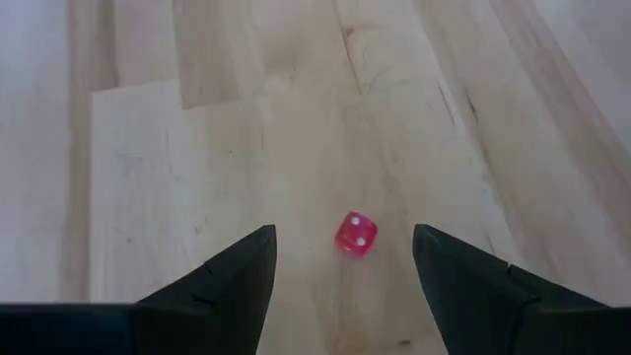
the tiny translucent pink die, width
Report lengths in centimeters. 1.4
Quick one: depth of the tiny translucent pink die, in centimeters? 13.0
